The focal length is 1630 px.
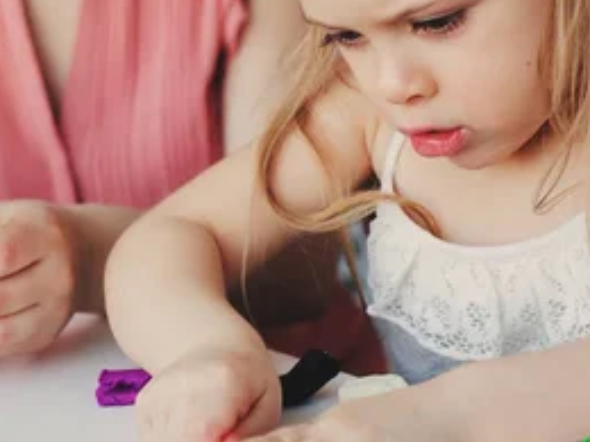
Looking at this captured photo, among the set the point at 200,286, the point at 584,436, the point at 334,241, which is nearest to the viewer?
the point at 584,436

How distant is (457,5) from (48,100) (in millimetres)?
458

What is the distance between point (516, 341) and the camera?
1100 millimetres

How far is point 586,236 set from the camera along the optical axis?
105cm

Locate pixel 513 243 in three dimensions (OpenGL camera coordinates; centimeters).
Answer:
(14, -1, -108)

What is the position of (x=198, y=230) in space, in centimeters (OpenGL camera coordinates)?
(-6, -1, -107)

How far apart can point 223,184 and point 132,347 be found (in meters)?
0.17

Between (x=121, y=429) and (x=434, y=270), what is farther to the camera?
(x=434, y=270)

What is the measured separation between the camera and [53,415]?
2.98ft

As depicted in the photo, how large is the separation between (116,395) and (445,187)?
30cm

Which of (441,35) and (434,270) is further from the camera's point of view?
(434,270)

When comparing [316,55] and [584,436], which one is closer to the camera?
[584,436]

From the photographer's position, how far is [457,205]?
1.11 meters

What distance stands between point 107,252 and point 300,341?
0.72 ft

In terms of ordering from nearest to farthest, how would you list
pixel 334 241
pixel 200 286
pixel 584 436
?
pixel 584 436 → pixel 200 286 → pixel 334 241

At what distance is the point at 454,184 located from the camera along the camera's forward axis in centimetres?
111

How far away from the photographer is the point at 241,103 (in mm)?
1297

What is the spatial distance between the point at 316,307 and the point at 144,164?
18 centimetres

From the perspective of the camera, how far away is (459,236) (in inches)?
43.6

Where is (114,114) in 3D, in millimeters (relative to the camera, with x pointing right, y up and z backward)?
(-144, 86, -1300)

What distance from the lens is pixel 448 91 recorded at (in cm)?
95

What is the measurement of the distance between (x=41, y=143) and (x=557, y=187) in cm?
43

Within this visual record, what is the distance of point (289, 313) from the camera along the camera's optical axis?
126 cm
